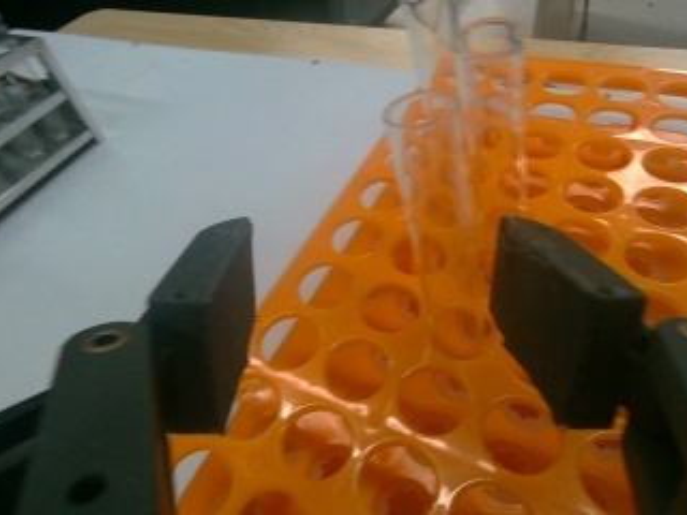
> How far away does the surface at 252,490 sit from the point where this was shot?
Around 0.114 m.
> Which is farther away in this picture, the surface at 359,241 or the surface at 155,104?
The surface at 155,104.
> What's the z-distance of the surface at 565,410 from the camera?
Around 0.078 m.
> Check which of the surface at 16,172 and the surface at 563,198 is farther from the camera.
The surface at 16,172.
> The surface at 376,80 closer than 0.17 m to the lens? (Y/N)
N.
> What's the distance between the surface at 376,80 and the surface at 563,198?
Around 0.201 m.
